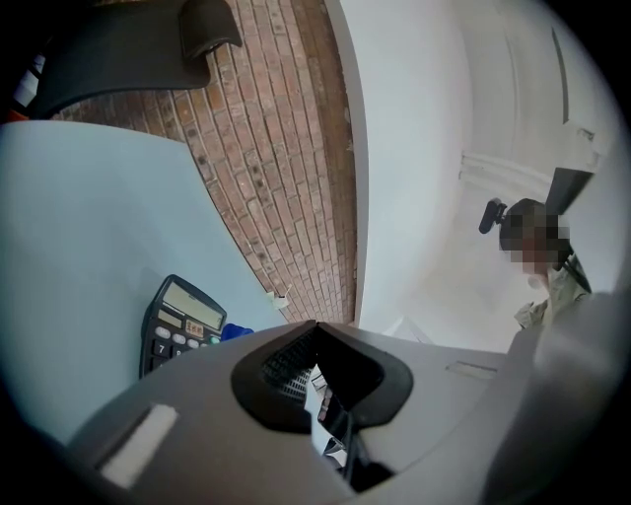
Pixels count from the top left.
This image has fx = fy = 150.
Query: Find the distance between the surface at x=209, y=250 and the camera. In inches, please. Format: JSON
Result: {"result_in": 14.6}
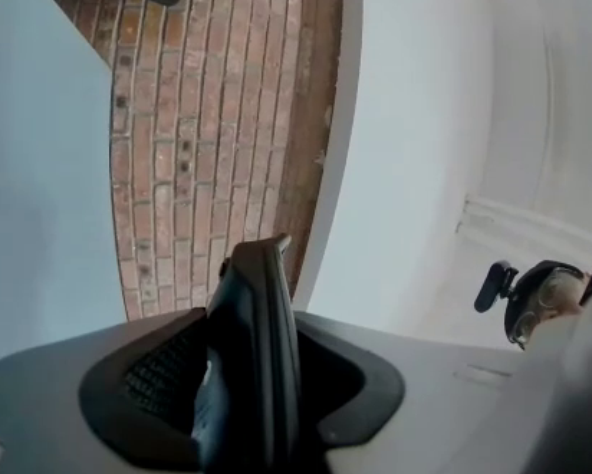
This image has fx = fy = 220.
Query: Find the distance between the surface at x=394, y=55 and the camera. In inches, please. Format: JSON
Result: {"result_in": 23.6}
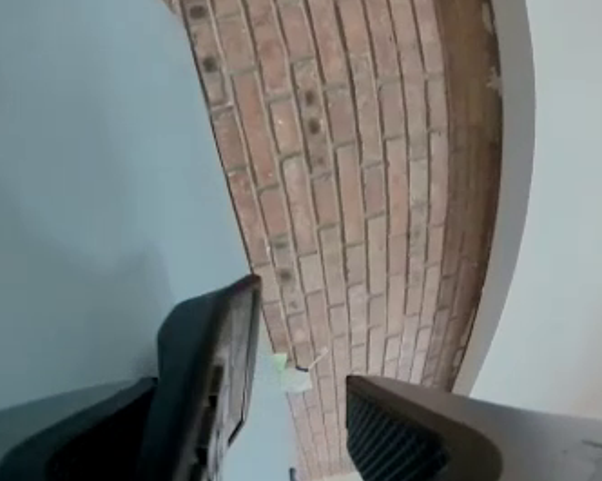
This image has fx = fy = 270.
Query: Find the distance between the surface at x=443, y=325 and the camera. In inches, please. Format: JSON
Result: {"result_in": 34.6}
